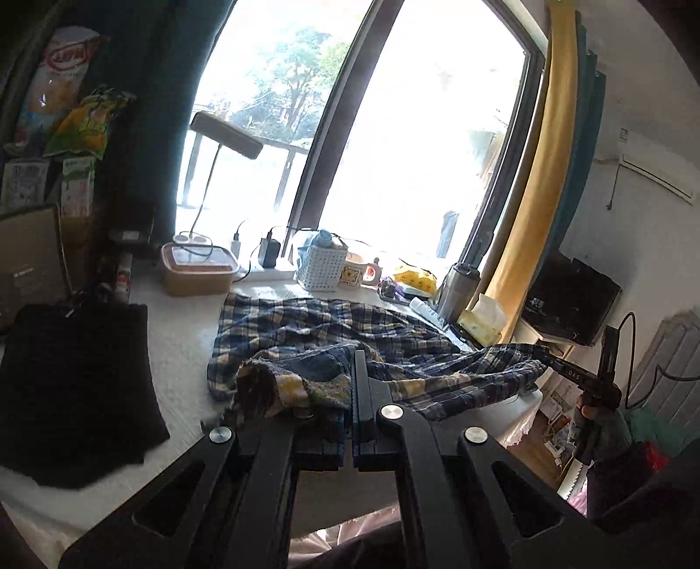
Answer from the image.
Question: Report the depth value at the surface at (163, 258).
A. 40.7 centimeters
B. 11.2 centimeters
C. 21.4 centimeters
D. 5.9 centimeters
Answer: A

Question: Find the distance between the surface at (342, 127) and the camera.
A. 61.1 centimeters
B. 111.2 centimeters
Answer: A

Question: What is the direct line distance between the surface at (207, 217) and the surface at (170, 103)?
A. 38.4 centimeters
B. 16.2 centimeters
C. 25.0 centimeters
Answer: A

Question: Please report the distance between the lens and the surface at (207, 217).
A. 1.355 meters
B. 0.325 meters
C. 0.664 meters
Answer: C

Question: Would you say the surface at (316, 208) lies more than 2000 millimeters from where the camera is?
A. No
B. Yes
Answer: A

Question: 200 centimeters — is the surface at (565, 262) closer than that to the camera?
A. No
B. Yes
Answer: B

